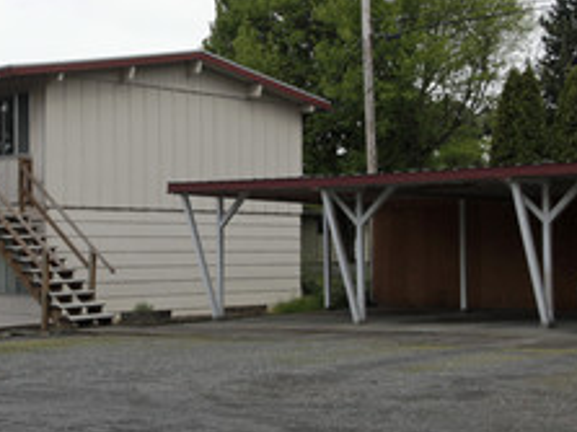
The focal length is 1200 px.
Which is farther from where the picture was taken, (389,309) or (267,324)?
(389,309)

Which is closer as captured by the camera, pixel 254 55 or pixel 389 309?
pixel 389 309

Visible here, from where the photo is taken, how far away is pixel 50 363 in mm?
13195

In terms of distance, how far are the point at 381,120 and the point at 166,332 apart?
2239cm

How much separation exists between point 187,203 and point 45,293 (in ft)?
10.7

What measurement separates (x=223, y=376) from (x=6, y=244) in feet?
32.7

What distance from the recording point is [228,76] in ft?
83.9

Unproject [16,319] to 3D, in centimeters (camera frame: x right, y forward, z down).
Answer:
(-519, 2254, 199)

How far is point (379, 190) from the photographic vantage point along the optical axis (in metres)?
20.2

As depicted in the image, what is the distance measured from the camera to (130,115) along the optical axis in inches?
924

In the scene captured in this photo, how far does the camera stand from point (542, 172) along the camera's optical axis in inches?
648

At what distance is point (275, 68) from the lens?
4001cm

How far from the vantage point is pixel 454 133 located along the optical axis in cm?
4223

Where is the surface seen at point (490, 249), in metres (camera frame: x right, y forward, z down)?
(3.75, 23.31, 0.63)

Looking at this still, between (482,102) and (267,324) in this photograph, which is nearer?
(267,324)

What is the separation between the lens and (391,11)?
128 feet

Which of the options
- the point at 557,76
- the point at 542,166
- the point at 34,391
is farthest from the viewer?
the point at 557,76

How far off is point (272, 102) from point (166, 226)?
4696 millimetres

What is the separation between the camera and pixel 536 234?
22679 millimetres

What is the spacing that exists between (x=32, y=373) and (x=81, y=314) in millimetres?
7670

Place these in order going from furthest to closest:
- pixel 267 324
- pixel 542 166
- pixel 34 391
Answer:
1. pixel 267 324
2. pixel 542 166
3. pixel 34 391

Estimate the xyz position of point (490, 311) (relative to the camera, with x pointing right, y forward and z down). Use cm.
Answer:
(358, 2232, 172)

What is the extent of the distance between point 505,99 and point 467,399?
58.1ft
